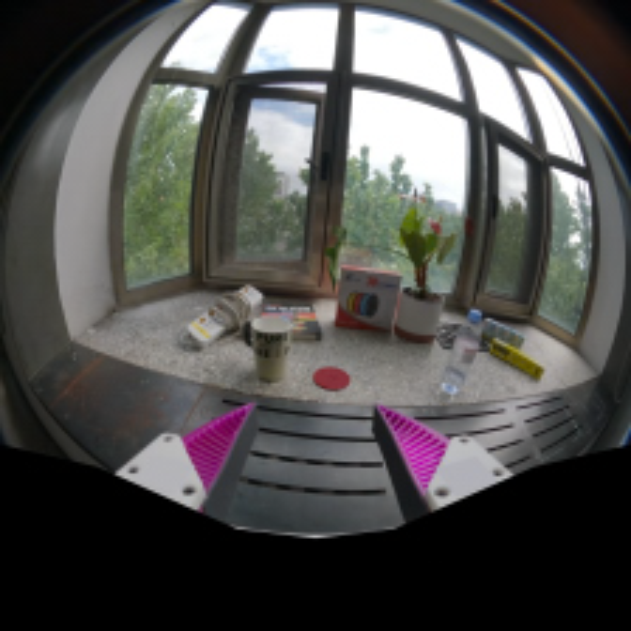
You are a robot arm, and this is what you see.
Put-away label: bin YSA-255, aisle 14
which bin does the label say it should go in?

The label says bin YSA-255.

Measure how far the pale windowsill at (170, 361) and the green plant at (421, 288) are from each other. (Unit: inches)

32.1

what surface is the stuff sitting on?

It's all on a speckled, light grey windowsill.

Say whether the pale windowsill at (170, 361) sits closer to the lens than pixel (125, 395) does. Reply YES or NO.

NO.

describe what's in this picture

A wide-angle view past two magenta-and-grey gripper fingers shows a windowsill with a mug, a red disc, boxes, a bottle and a potted plant, with trees outside the windows.

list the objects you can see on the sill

There's a mug, a red disc, a few boxes, a potted plant, a clear plastic bottle, a yellow item and some white items on the left.

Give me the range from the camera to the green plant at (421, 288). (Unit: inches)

31.4

